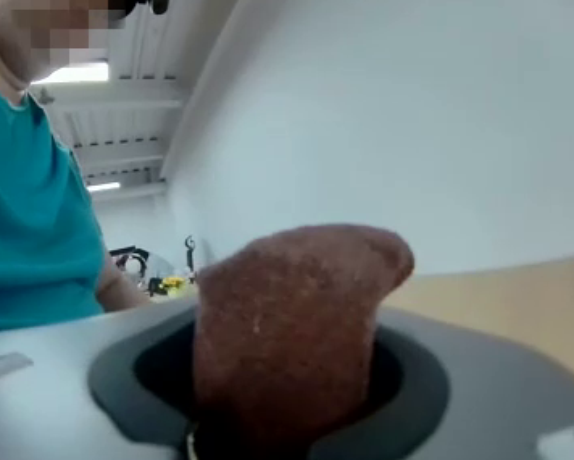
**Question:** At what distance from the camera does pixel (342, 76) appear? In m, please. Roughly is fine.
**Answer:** 0.93 metres.

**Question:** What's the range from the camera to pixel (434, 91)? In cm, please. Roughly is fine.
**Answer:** 68 centimetres.

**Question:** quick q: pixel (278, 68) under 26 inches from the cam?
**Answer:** No.

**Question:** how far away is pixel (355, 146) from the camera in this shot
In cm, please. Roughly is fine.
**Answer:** 101 centimetres.

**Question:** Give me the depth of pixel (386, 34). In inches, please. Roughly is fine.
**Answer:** 28 inches.

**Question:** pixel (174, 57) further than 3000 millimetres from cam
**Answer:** No.

